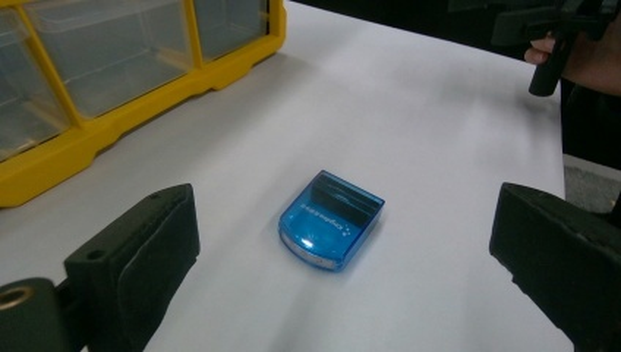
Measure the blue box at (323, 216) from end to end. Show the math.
Real size ≈ 5.0 cm
Endpoints: (296, 198), (362, 242)
Size in pixels = √((362 - 296)² + (242 - 198)²) = 79 px
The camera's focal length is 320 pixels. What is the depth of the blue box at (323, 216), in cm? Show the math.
Depth = focal length · real size / size in pixels = 320 · 5.0 / 79 = 20.3 cm
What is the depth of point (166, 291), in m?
0.07
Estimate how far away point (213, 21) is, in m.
0.31
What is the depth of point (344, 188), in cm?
21.8
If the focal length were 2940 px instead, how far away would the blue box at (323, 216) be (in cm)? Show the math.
Depth = focal length · real size / size in pixels = 2940 · 5.0 / 79 = 186.1 cm
